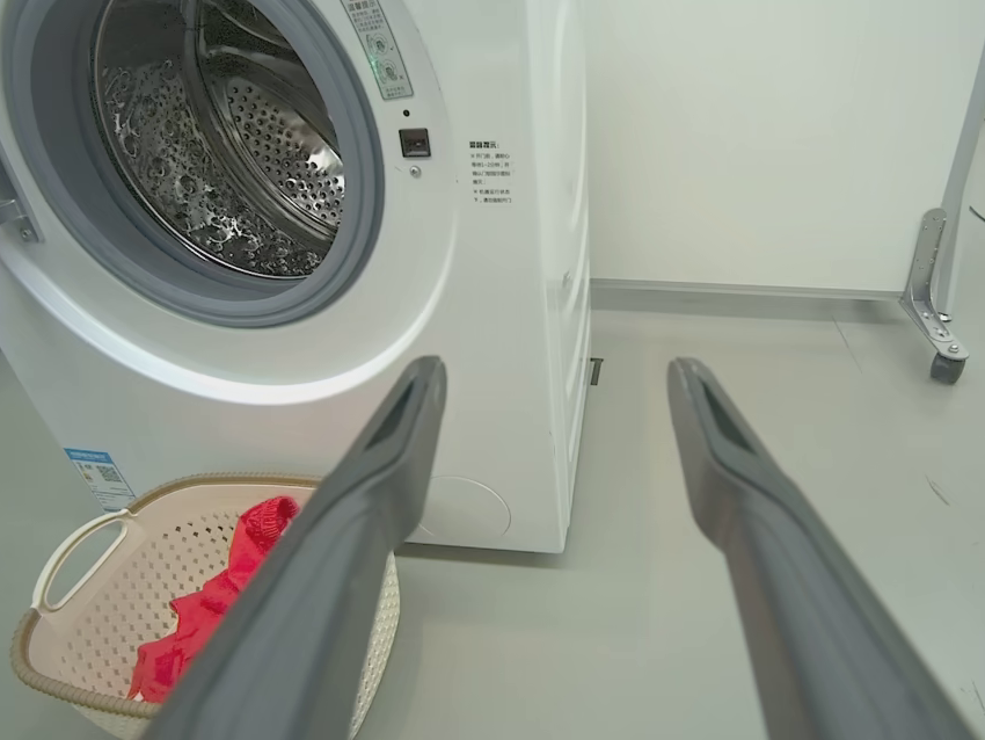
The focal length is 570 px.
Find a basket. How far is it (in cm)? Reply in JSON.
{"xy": [78, 637], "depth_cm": 46.1}
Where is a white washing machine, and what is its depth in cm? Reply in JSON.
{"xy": [248, 94], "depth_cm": 75.6}
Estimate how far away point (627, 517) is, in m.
0.668
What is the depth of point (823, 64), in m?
0.807
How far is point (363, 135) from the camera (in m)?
0.408
